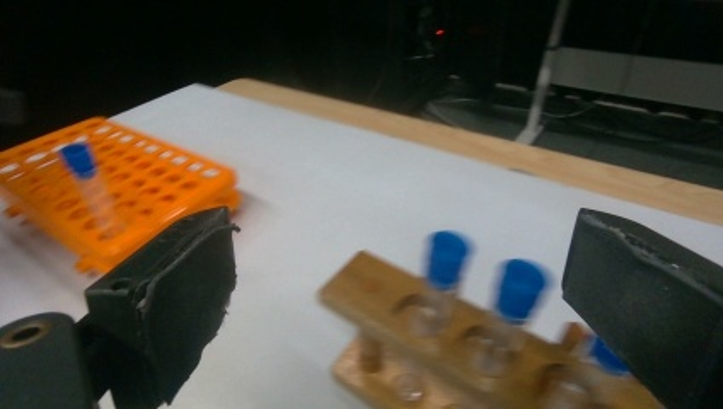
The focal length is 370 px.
[request] what is distance of pixel (445, 309) to the camera
In cm, please.
[reply] 15 cm
[request] What distance is pixel (181, 319) from the camera at (cm)?
[reply] 7 cm
[request] i need the depth for pixel (167, 67)
In cm, please.
[reply] 124 cm
